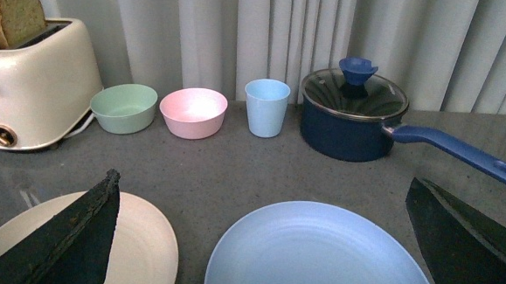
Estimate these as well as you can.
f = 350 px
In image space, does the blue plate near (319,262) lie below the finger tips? yes
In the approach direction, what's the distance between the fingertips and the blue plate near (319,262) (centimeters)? 17.2cm
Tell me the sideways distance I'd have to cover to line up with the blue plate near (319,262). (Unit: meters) right by 0.089m
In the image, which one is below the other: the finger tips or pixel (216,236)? pixel (216,236)
